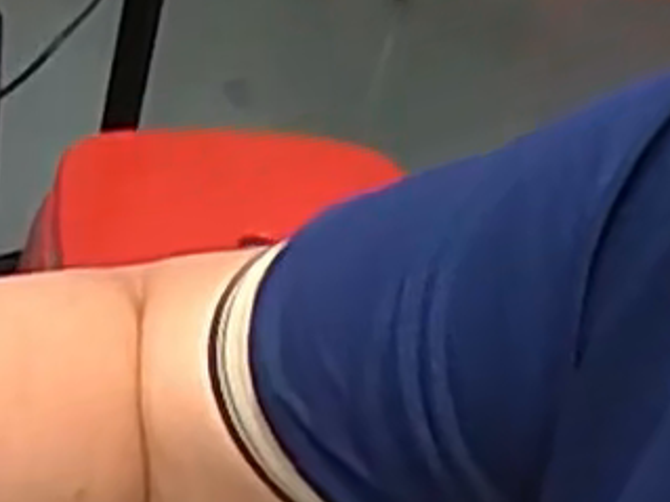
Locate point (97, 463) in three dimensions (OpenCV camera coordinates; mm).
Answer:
(-61, 55, 379)

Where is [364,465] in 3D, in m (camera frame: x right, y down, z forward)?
(0.006, 0.049, 0.345)

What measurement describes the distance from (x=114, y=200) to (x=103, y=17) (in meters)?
0.27

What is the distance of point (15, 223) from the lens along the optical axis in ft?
4.77

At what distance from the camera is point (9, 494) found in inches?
14.05

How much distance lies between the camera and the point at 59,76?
4.375ft

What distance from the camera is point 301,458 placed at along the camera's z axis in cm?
35.8

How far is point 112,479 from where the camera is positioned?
15.09 inches

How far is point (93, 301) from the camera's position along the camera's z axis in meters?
0.41

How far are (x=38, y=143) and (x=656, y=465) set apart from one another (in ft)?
3.83

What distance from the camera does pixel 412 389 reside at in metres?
0.34

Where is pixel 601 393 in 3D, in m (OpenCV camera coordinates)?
(0.050, 0.027, 0.295)

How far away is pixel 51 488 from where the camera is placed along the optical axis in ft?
1.21

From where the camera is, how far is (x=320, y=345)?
357 mm
